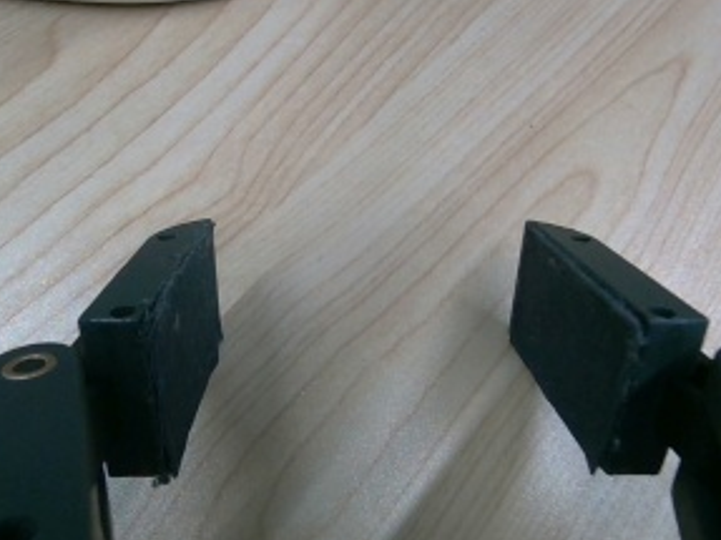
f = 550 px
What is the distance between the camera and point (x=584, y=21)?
15 centimetres

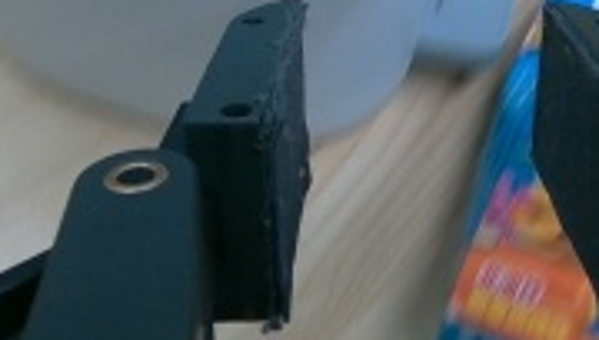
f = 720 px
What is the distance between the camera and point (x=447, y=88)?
28 centimetres

